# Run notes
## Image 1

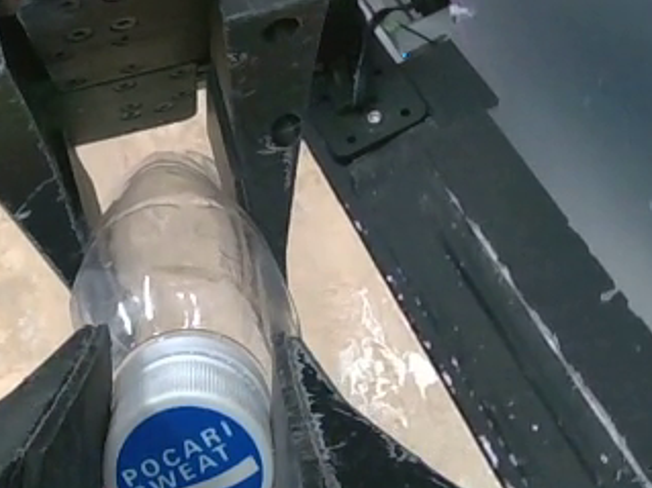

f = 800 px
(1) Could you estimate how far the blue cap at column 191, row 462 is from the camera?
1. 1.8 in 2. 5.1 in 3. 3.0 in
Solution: 2
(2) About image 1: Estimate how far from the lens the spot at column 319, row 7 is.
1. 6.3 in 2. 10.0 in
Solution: 1
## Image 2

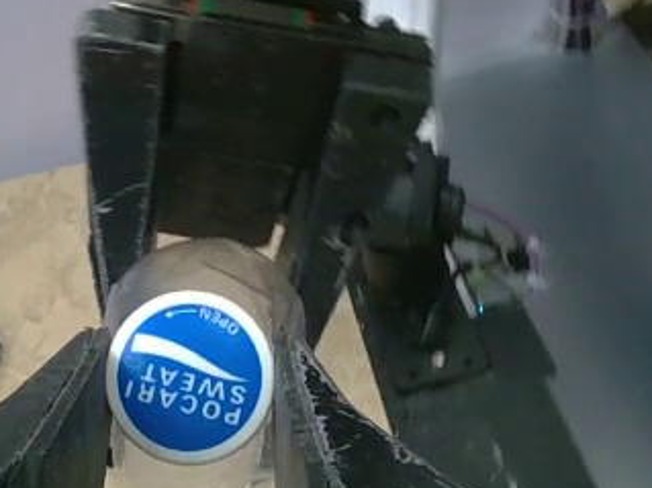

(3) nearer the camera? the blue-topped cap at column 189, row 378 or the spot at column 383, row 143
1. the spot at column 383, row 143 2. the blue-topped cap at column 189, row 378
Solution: 2
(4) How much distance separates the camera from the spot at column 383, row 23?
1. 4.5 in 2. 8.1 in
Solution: 2
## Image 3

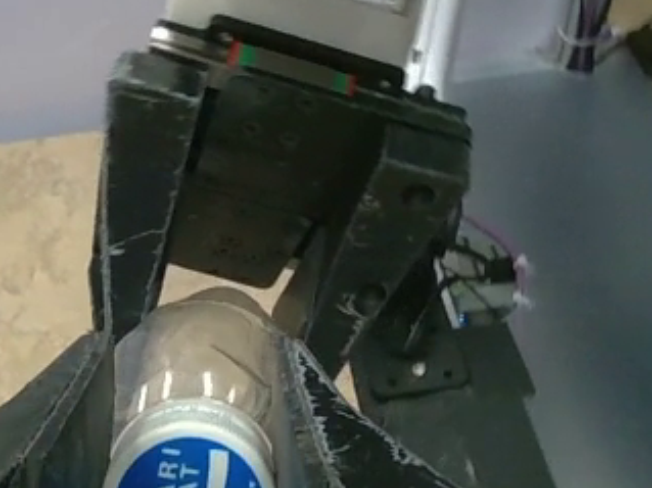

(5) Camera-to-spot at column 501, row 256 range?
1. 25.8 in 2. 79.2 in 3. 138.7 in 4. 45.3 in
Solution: 1
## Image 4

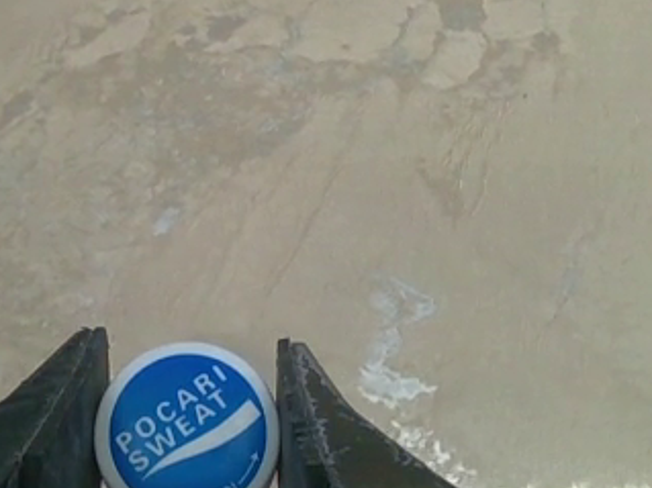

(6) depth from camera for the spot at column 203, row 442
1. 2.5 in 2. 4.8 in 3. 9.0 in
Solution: 2
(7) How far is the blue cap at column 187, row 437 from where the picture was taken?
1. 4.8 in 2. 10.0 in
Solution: 1
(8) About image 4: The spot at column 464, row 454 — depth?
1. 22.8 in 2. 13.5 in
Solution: 2
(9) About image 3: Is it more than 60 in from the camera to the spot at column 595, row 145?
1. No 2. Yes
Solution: 1
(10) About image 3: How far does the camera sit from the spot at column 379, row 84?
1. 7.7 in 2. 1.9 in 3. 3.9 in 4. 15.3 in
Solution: 1
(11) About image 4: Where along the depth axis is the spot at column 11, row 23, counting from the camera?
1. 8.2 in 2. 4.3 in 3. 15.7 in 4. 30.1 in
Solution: 3
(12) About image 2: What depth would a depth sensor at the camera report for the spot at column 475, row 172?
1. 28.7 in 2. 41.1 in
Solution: 1
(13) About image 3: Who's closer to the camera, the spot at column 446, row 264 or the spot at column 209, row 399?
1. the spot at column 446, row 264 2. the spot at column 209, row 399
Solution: 2
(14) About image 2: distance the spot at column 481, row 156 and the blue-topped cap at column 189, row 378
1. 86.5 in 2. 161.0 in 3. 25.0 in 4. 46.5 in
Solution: 3
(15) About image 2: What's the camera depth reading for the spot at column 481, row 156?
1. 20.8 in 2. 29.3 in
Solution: 2
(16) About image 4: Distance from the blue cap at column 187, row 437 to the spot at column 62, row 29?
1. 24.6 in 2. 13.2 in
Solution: 2
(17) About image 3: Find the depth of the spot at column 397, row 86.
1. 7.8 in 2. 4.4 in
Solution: 1
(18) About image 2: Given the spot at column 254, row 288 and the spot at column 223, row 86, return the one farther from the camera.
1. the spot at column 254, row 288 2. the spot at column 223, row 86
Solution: 2
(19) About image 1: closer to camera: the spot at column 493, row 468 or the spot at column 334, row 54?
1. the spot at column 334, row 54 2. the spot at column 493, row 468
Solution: 2
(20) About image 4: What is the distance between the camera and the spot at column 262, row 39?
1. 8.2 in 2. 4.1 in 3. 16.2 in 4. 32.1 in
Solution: 3
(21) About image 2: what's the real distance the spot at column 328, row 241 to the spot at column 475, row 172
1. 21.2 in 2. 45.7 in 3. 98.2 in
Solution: 1
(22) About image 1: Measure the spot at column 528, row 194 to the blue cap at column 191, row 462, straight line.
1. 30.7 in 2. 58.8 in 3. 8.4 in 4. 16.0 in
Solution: 4
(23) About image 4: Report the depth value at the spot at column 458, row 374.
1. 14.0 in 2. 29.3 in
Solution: 1
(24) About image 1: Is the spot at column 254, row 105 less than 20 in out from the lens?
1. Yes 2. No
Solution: 1
